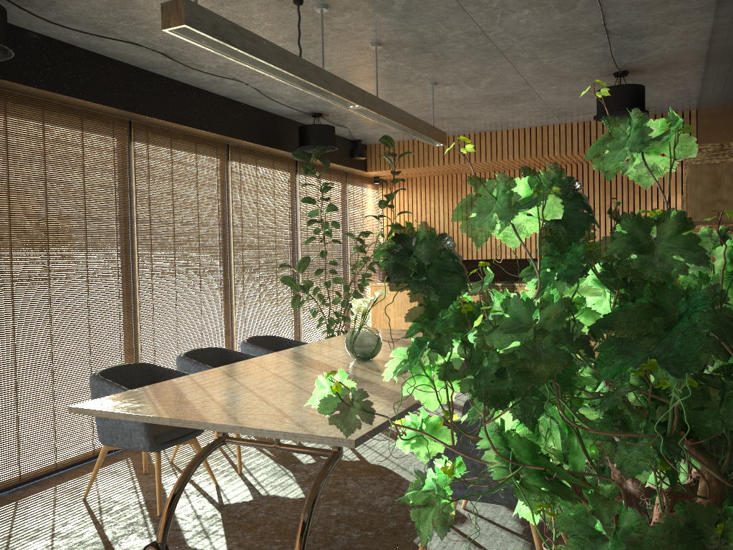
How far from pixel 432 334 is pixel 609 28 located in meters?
4.91

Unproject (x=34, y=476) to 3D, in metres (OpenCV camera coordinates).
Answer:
(-2.64, 1.60, 5.04)

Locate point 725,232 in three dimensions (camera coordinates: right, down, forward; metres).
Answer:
(1.14, -0.13, 2.01)

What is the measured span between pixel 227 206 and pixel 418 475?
22.1 feet

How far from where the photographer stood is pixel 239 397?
3726 mm

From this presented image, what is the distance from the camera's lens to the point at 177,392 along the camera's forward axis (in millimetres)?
3908

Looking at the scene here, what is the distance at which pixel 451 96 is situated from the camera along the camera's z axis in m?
7.07

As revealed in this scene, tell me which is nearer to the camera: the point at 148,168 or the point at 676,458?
the point at 676,458

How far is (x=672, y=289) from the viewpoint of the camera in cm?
67

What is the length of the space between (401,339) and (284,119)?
11.2ft

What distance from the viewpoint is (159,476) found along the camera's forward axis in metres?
4.41

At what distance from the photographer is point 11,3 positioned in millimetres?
4127

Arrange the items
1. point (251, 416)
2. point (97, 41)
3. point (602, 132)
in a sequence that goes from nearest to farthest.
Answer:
1. point (251, 416)
2. point (97, 41)
3. point (602, 132)

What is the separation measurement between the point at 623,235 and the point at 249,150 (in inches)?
287

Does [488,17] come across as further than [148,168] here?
No

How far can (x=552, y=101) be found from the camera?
742cm

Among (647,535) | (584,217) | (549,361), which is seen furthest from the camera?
(584,217)

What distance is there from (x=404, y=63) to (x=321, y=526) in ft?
13.1

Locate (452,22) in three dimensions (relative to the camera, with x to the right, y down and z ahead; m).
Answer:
(0.65, -1.92, 4.82)

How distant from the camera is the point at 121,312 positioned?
5.86m

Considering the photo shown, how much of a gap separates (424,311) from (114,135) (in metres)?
5.55

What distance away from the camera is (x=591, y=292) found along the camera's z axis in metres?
1.11

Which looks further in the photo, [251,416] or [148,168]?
[148,168]
